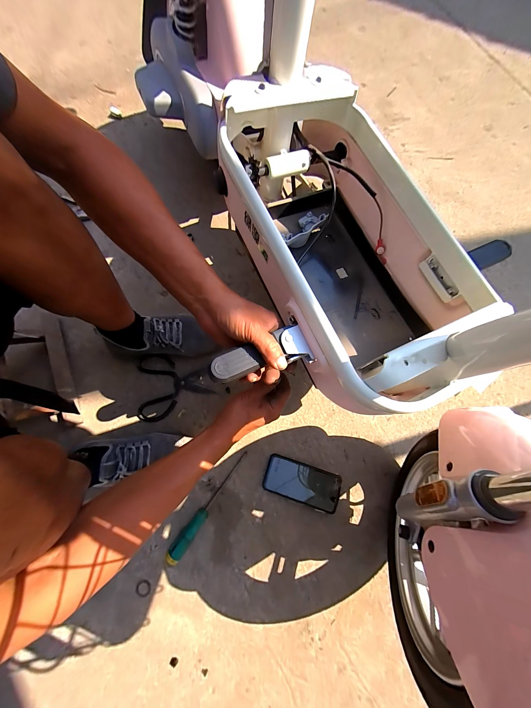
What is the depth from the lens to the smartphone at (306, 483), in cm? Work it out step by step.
Edge pixels: (265, 471), (339, 497)
Real size parallel to the image plane ~ 17.6 cm
Size in the image = sqrt((339 - 265)**2 + (497 - 471)**2) = 78 px
Focal length ~ 240 px
Depth = focal length * real size / size in the image = 240 * 17.6 / 78 = 54.2 cm
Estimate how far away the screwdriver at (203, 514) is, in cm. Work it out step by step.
Edge pixels: (245, 450), (170, 566)
Real size parallel to the image plane ~ 30.1 cm
Size in the image = sqrt((245 - 170)**2 + (566 - 450)**2) = 138 px
Depth = focal length * real size / size in the image = 240 * 30.1 / 138 = 52.3 cm
